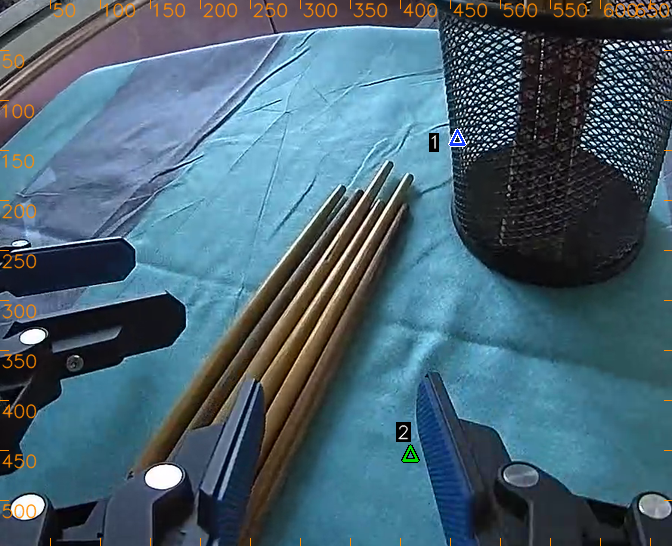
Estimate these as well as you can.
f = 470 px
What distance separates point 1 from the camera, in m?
0.143 m

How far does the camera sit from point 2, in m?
0.122 m

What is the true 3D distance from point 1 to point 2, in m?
0.099 m

